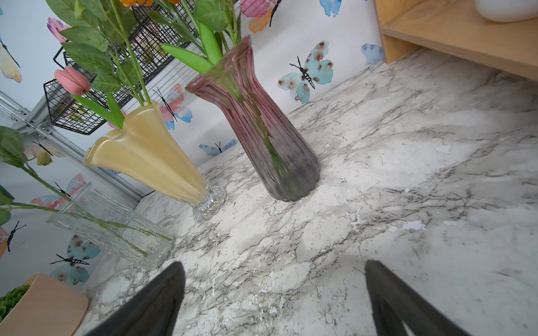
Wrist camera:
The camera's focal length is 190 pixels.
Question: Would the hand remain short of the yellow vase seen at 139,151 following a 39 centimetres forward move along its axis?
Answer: no

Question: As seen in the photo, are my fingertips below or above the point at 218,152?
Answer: below

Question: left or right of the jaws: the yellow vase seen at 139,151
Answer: left

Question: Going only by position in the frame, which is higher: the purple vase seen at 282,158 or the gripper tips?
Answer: the purple vase seen at 282,158

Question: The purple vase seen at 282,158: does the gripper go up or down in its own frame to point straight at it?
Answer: down

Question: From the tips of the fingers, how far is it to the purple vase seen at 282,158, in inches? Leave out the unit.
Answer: 7.2

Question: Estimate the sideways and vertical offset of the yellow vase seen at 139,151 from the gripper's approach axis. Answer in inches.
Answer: 8.3 left / 0.9 down

